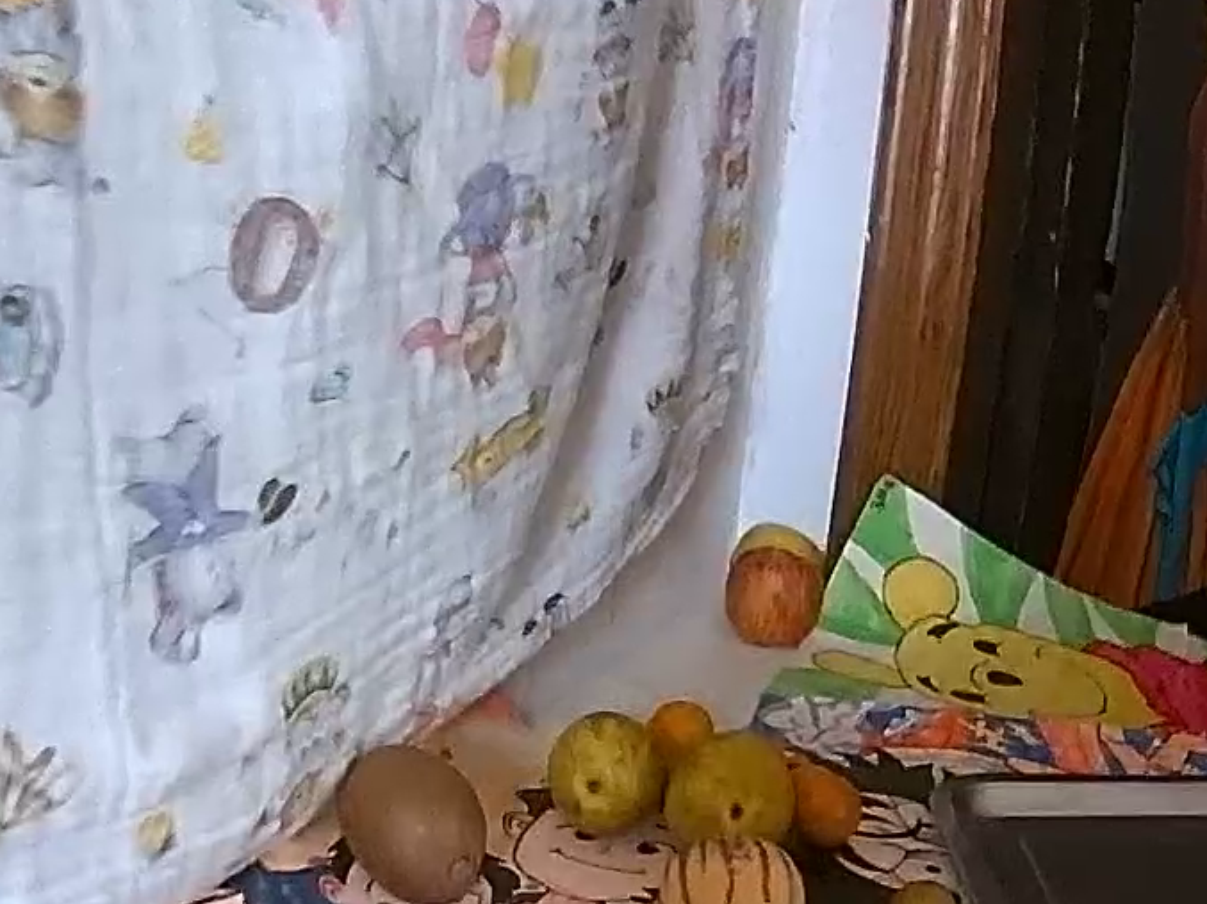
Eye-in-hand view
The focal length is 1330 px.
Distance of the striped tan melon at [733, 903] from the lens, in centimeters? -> 45.8 cm
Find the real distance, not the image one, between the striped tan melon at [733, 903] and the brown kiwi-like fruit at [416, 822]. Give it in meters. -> 0.120 m
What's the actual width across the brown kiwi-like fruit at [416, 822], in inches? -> 2.4 in
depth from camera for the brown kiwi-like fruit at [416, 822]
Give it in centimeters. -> 48.3 cm
